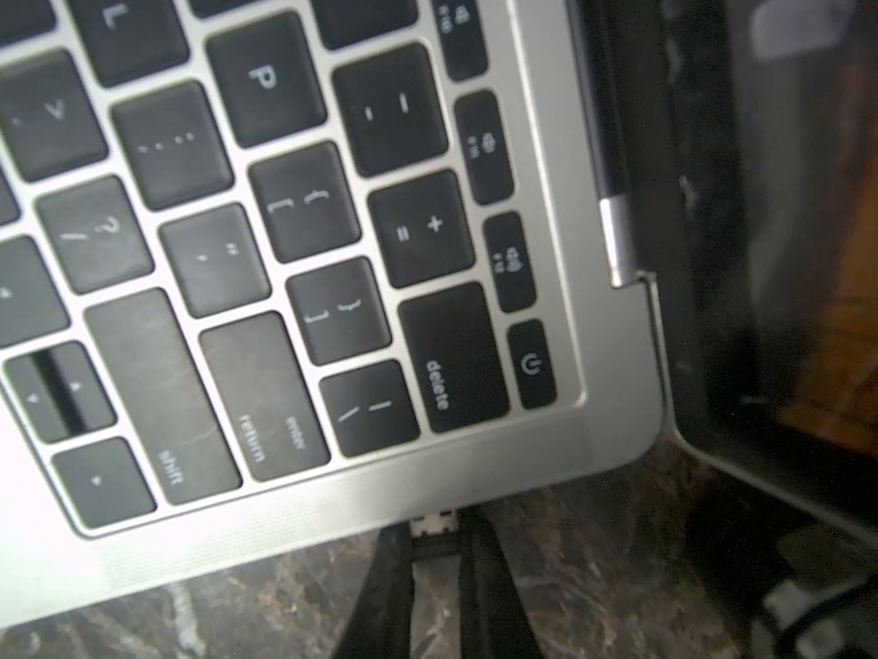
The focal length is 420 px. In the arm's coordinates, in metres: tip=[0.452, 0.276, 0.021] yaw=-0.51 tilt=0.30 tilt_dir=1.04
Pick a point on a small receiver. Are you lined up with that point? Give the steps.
Small receiver: pixel (435, 519)
Spot straight below the gripper: (433, 535)
Offset right in the image ≈ 0.000 m
Offset up in the image ≈ 0.006 m
Image right, in the arm's axes = (cos(yaw), sin(yaw)) = (cos(-0.51), sin(-0.51)) = (0.873, -0.488)
Image up, in the arm's axes = (-sin(yaw), cos(yaw)) = (0.488, 0.873)
Move = offset right × image right + offset up × image up = 0.000 × (0.873, -0.488) + 0.006 × (0.488, 0.873) = (0.003, 0.005) m
Target = tip + move = (0.452, 0.276) + (0.003, 0.005) = (0.455, 0.281) m
Distance to move = √(0.003² + 0.005²) = 0.006 m
Lined up (within 0.02 m)? 0.006 < 0.02, so yes
